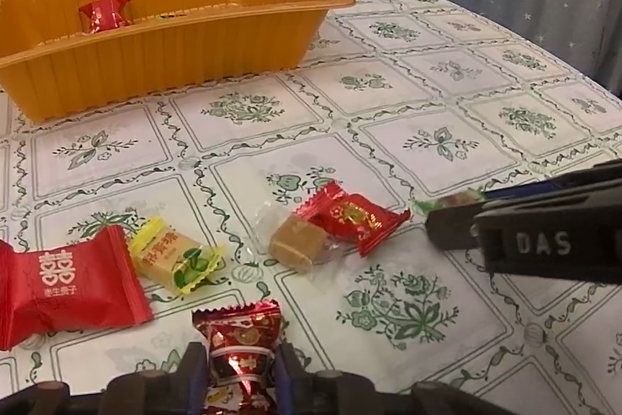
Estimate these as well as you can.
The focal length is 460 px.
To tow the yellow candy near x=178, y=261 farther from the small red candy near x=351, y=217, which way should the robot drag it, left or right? Left
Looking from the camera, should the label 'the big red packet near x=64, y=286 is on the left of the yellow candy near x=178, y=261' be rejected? No
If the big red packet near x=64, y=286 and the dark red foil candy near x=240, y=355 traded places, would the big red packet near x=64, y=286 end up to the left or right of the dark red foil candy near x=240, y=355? Right
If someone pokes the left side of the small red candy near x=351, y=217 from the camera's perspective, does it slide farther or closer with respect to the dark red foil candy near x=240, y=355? Farther
